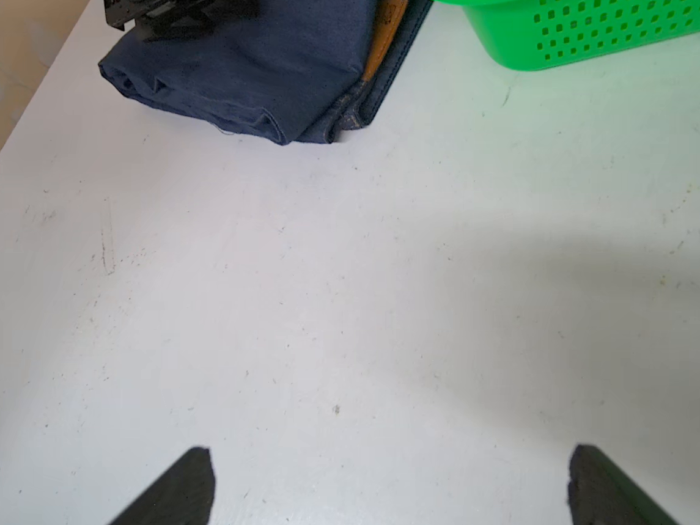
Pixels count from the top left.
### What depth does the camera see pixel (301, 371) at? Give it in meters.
0.265 meters

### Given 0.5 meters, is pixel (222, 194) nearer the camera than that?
Yes

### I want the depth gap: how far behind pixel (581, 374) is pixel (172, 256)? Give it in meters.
0.164 meters

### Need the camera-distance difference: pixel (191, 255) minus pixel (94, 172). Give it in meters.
-0.113 meters

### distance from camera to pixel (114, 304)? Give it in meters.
0.371 meters

